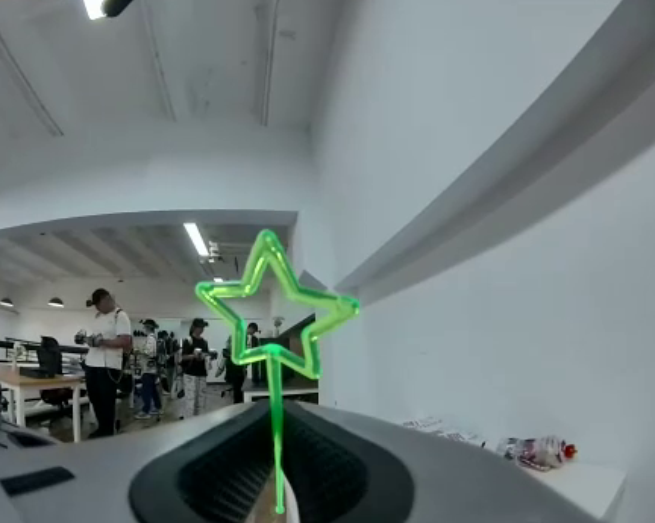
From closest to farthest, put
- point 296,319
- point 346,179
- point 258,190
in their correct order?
point 346,179 → point 258,190 → point 296,319

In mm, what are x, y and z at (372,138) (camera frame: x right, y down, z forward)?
(219, -564, 1031)

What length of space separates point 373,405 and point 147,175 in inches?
96.27

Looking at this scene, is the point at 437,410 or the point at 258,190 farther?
the point at 258,190

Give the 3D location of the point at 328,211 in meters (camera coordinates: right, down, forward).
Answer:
(0.010, -0.359, 1.659)

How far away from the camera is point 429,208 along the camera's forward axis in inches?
28.45

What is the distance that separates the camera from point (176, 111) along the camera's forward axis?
175.7cm

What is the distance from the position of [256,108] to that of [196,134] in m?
0.66

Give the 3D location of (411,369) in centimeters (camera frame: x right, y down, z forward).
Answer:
(38.7, 46.1, 94.9)

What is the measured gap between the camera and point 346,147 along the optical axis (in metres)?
1.33

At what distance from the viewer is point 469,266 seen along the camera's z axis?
72.7 cm

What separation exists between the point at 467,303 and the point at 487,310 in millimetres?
79

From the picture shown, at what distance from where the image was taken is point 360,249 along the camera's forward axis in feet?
3.82

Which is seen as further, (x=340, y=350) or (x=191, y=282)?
(x=191, y=282)

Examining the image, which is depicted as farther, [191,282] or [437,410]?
[191,282]

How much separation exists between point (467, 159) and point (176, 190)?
189.1cm

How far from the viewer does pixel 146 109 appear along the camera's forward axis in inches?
66.95

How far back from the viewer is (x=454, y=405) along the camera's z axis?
69.3 centimetres

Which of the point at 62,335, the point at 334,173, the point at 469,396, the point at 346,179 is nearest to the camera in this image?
the point at 469,396

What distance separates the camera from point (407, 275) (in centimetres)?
104.4

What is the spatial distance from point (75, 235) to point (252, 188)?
4.91 m

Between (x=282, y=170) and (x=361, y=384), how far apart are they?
1755mm

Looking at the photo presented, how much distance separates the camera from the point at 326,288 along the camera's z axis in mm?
1538
